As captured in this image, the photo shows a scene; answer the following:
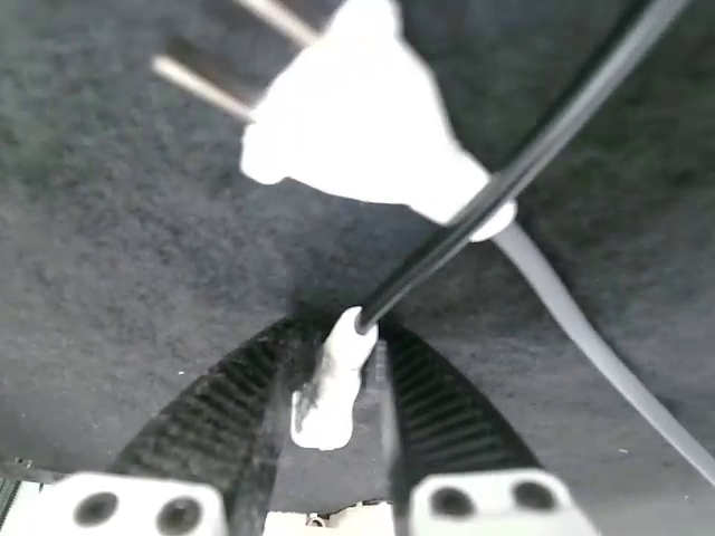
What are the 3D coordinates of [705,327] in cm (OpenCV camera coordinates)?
(7.7, 1.5, 11.1)

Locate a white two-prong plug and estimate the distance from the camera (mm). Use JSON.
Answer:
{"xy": [359, 124], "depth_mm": 70}

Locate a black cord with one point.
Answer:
(539,158)

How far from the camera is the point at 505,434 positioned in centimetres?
8.9

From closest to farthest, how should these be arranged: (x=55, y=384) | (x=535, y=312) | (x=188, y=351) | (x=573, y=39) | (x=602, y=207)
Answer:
(x=573, y=39), (x=602, y=207), (x=535, y=312), (x=188, y=351), (x=55, y=384)

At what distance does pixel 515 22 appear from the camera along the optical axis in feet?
0.206

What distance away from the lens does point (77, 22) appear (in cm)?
6.7

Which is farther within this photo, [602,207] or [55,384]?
[55,384]

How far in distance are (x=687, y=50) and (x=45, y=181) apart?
4.00 inches

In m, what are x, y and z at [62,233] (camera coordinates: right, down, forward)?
(-0.058, -0.005, 0.103)

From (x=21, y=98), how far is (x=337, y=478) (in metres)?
0.191

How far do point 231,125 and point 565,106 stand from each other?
48 millimetres

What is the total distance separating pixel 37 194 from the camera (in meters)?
0.094

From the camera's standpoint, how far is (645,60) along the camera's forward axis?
6.5 cm

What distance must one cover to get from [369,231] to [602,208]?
0.131 ft

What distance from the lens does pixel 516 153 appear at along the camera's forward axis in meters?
0.076

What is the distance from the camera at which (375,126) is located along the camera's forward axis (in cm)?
7.1

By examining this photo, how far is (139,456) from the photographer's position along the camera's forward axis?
8.4 cm

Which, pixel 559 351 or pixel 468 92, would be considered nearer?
pixel 468 92
